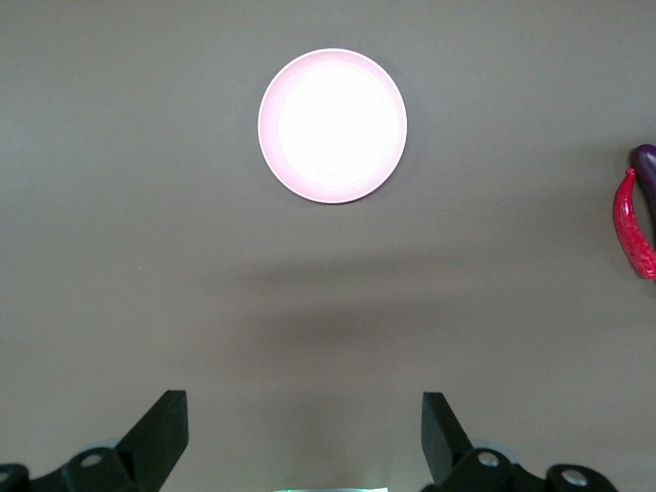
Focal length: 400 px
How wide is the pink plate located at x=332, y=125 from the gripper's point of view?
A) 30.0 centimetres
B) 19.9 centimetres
B)
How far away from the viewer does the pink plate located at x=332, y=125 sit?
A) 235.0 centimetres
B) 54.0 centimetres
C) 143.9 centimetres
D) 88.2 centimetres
B)
